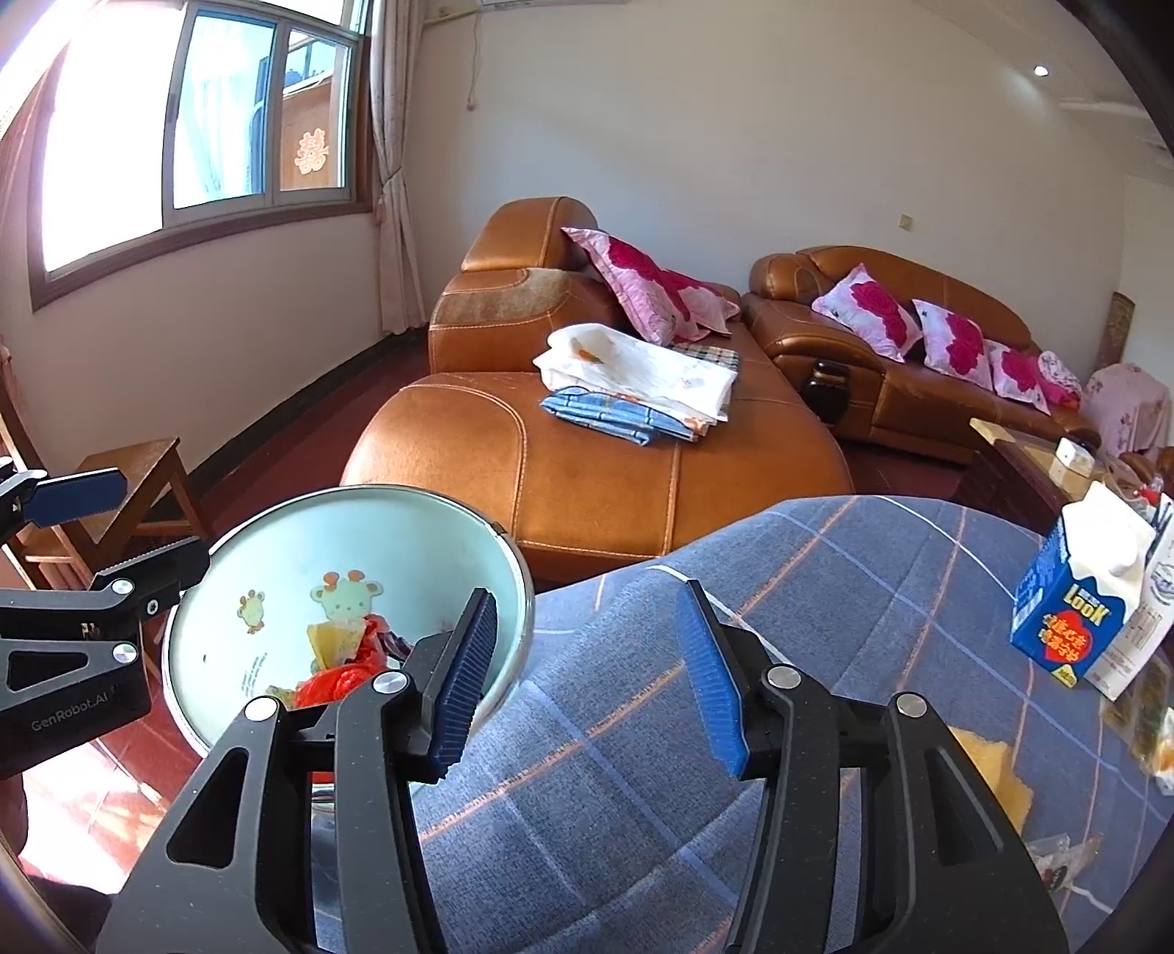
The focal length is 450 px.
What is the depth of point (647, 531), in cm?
70.4
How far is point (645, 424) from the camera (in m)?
0.787
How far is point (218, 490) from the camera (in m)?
1.271
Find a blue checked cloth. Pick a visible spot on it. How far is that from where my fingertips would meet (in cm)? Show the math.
Where the fingertips would meet: pixel (584, 606), depth ≈ 12.9 cm
Blue checked cloth: pixel (633, 422), depth ≈ 79.1 cm
Forward = object depth - fingertip depth = 79.1 - 12.9 = 66.2 cm
Right of the fingertips ≈ 9.2 cm
Down from the fingertips ≈ -14.1 cm
Total distance = √(forward² + right² + down²) = √(66.2² + 9.2² + (-14.1)²) = 68.3 cm
